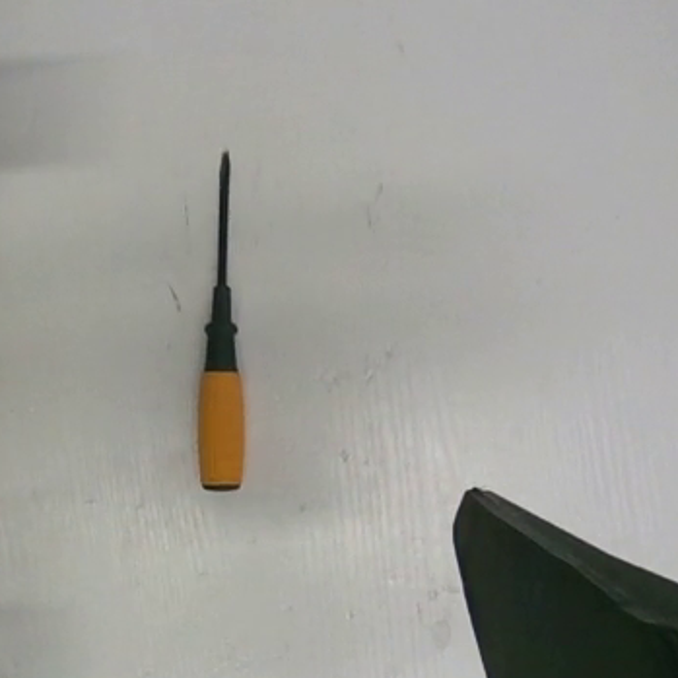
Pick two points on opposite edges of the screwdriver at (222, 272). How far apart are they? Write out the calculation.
Actual size ≈ 16.0 cm
Edge pixels: (222, 154), (222, 490)
Apparent size = 490 − 154 = 336 px
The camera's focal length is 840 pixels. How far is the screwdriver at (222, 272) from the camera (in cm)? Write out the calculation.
Distance = focal length × actual size / apparent size = 840 × 16.0 / 336 = 40.0 cm
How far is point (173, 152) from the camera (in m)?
0.41
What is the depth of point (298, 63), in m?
0.40
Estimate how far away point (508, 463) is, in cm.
39.8
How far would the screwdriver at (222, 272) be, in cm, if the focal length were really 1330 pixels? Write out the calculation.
Distance = focal length × actual size / apparent size = 1330 × 16.0 / 336 = 63.3 cm
